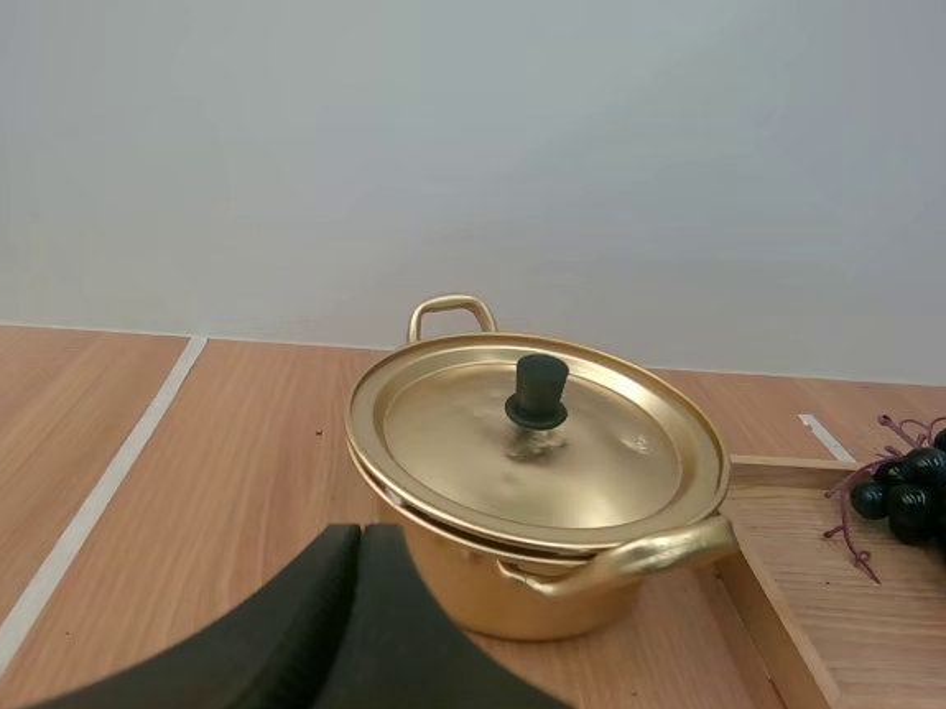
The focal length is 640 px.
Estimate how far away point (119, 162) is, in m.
0.421
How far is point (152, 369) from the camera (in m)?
0.445
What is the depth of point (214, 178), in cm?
42.8
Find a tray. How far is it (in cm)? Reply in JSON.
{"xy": [851, 645], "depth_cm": 27.6}
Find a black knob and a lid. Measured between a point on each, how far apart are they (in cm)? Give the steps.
Black knob: at (537, 407), depth ≈ 27.9 cm
Lid: at (532, 443), depth ≈ 27.2 cm
Difference across the image ≈ 1.6 cm
Depth difference = 27.9 - 27.2 = 0.7 cm
Total distance = sqrt(difference across the image^2 + depth difference^2) = sqrt(1.6^2 + 0.7^2) = 1.7 cm
